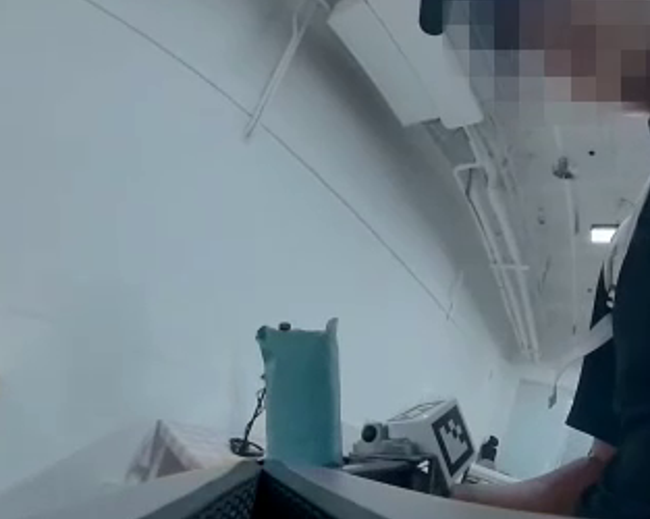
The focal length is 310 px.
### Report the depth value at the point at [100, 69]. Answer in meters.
Looks like 0.898 m.

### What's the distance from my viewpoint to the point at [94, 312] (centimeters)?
87.4 cm, roughly.

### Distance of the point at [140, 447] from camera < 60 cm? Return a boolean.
False

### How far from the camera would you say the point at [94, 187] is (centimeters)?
I'd say 89.5 cm.

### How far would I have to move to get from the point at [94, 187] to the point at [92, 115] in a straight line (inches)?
Looks like 10.8 in.

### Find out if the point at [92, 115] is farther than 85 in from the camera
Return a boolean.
False

